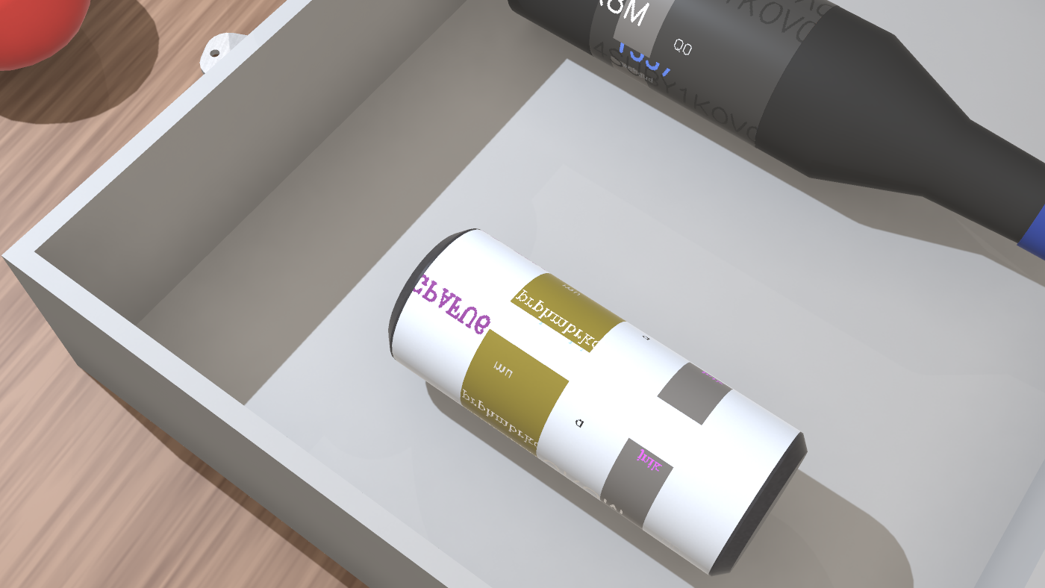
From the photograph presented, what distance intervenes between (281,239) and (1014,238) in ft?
0.873

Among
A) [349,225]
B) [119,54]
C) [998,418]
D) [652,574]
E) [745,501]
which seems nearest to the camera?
[745,501]

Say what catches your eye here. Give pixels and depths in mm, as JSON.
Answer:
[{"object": "can", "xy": [595, 398], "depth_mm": 366}]

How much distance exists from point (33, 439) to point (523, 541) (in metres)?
0.173

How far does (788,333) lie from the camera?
43.6 cm

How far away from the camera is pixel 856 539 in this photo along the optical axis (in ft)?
1.304

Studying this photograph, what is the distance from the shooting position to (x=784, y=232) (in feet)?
1.499

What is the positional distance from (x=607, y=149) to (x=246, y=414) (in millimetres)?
198

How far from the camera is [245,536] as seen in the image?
0.398 m

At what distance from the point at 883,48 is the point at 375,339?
20.8 centimetres

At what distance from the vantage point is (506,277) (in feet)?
1.263

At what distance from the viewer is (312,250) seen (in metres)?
0.450

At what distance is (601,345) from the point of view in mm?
373

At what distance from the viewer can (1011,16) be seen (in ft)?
1.683

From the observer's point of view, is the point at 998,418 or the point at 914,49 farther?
the point at 914,49

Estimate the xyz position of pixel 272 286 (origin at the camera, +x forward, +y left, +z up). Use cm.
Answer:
(44.2, 9.2, 0.3)

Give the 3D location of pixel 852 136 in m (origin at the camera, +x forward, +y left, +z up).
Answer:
(0.425, -0.117, 0.056)

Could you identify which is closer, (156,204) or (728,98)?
(156,204)
